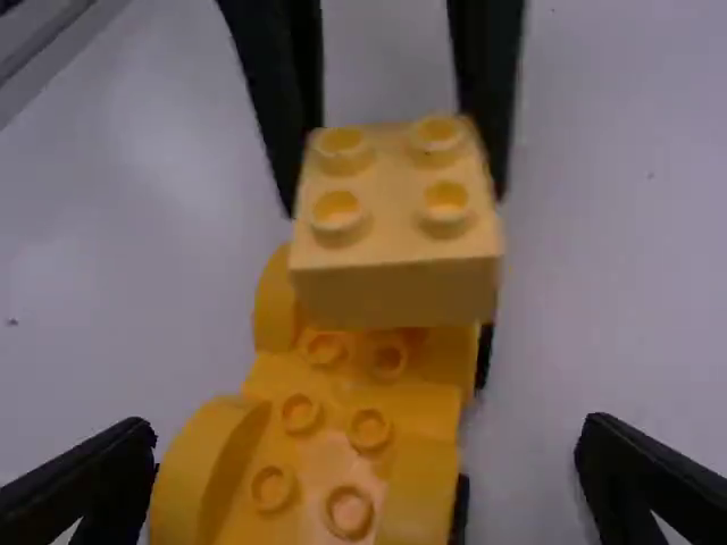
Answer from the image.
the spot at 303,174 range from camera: 77 mm
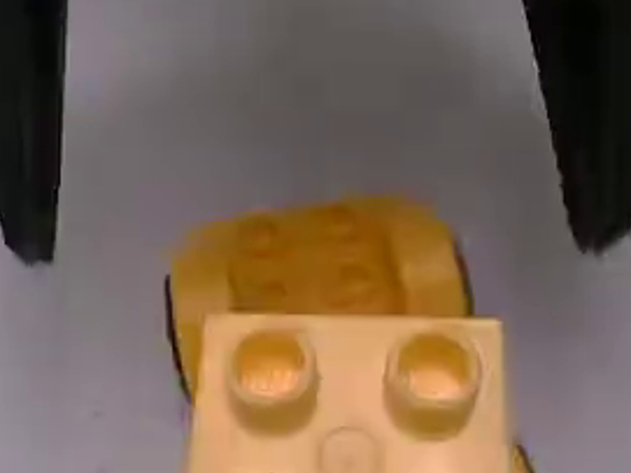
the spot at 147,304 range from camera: 211 mm
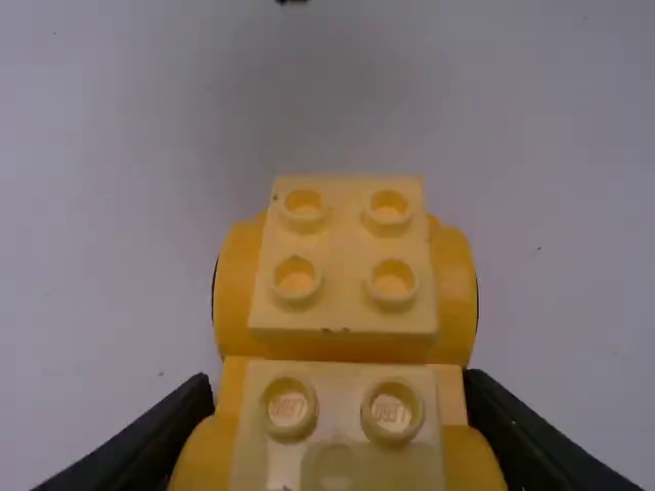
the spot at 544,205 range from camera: 133 mm
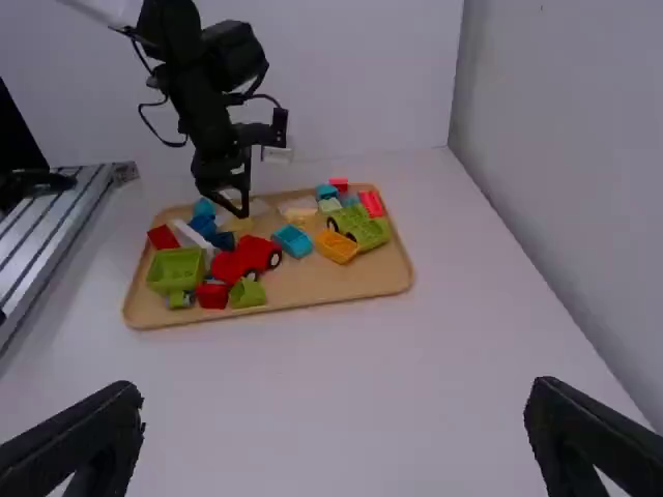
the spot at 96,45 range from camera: 656 mm
